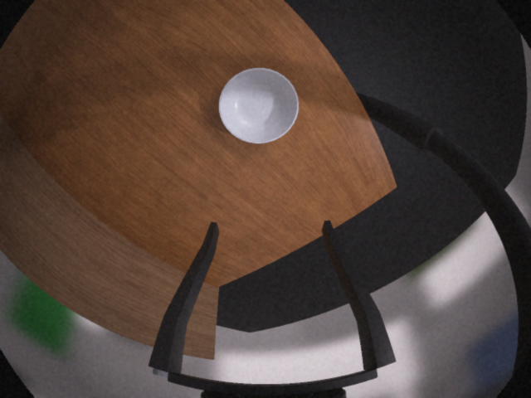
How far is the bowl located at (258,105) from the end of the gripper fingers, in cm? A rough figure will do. 27 centimeters
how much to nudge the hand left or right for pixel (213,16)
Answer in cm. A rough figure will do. 10 centimeters to the left
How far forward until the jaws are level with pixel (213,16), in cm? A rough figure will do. 28 centimeters
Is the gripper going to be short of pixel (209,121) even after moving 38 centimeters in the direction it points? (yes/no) no
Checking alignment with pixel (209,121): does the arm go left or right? left
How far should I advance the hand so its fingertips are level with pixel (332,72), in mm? 285 millimeters
